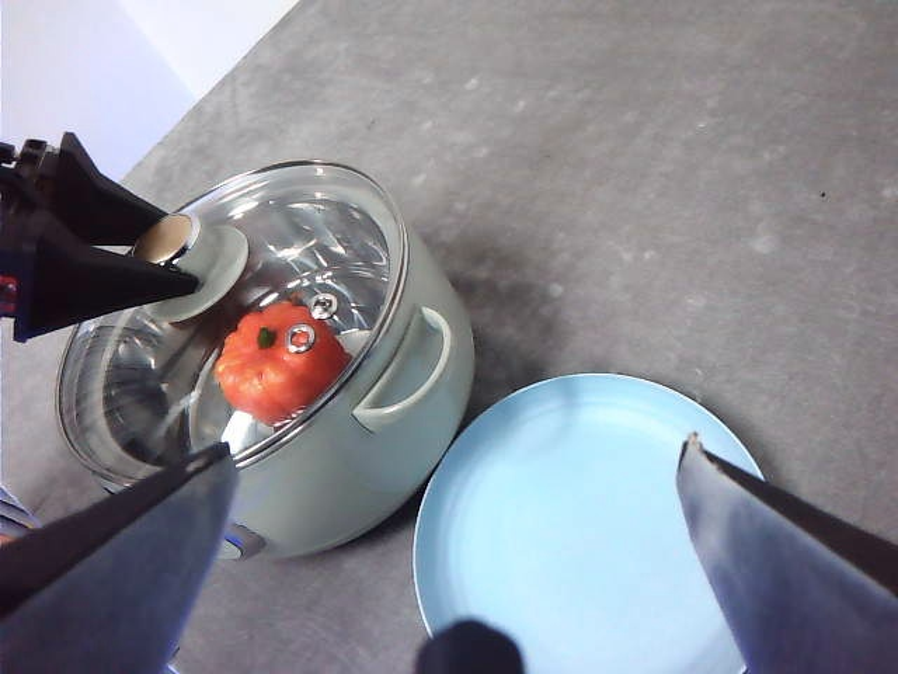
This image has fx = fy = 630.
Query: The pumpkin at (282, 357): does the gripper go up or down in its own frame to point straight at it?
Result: down
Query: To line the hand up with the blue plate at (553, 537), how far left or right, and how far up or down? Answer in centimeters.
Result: right by 5.5 centimetres, down by 17.4 centimetres
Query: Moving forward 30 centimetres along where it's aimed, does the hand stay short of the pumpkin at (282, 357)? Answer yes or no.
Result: no
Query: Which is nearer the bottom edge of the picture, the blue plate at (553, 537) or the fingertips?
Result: the blue plate at (553, 537)
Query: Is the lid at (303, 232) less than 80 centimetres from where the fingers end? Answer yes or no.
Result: yes
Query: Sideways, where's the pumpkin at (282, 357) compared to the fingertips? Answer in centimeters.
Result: left by 11.0 centimetres
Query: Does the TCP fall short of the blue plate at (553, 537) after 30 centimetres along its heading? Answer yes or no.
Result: no
